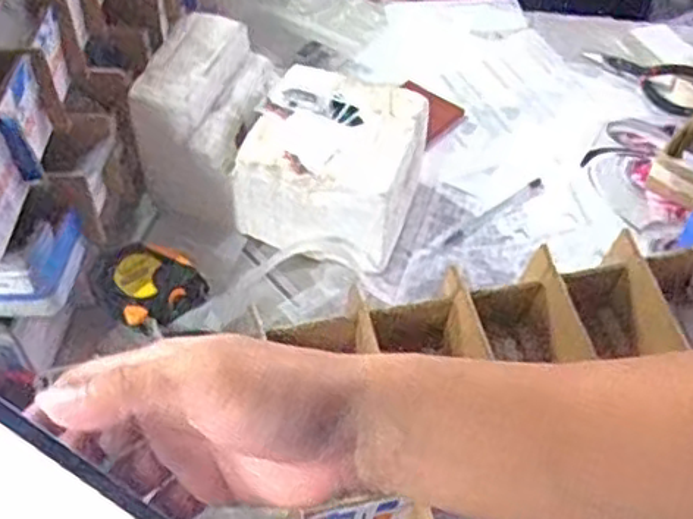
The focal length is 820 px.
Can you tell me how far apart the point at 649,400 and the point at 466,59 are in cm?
69.3

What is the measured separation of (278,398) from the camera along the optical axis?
11.70 inches

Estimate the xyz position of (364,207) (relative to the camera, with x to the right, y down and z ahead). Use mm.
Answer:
(15, -43, 672)

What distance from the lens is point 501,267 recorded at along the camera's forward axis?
0.76m

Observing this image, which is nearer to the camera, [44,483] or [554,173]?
[44,483]

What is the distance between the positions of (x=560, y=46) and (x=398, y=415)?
78.6 cm

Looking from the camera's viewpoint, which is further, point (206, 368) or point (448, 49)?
point (448, 49)

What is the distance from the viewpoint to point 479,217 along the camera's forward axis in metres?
0.81

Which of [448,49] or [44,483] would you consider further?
[448,49]

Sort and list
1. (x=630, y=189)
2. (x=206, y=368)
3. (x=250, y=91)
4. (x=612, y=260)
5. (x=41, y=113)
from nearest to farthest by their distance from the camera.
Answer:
1. (x=206, y=368)
2. (x=41, y=113)
3. (x=612, y=260)
4. (x=250, y=91)
5. (x=630, y=189)

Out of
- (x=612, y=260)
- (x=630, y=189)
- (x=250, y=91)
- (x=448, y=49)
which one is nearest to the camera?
(x=612, y=260)

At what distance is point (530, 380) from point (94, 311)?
1.541 feet

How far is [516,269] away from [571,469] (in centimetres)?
44.1

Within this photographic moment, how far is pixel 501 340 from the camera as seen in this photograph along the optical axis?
679 millimetres

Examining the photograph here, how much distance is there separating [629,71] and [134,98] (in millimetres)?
583

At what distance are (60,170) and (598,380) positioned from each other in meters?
0.44

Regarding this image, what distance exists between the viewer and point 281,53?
0.98 metres

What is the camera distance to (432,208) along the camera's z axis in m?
0.81

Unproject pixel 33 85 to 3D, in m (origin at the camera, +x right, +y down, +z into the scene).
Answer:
(-0.220, -0.122, 0.571)

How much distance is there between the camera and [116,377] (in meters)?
0.29

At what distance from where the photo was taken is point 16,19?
594 millimetres

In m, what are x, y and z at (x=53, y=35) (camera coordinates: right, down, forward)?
(-0.218, -0.167, 0.605)

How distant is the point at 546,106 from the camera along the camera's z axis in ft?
3.03
